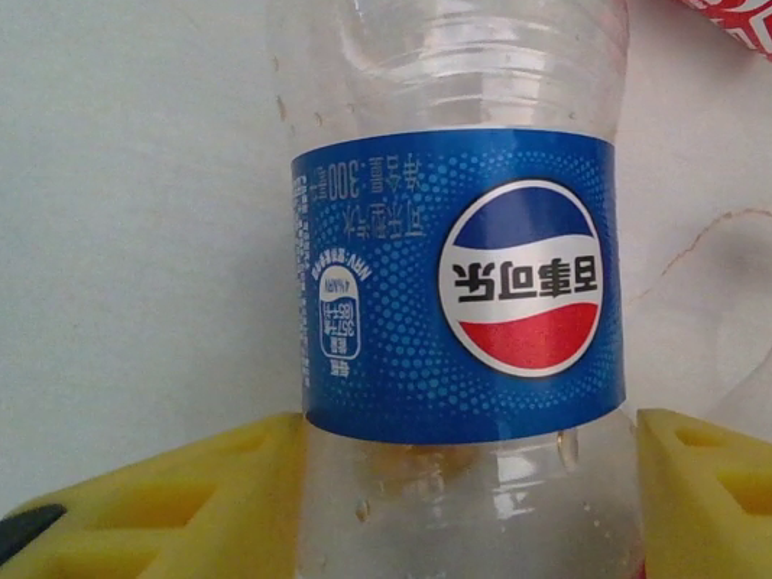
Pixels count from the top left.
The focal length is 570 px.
How far should the jaws open to grab the blue label at pixel <461, 282>, in millimetres? -> About 50 mm
Estimate the distance from the camera to the blue label at pixel <461, 282>. Report lengths in millimetres. -> About 78 mm
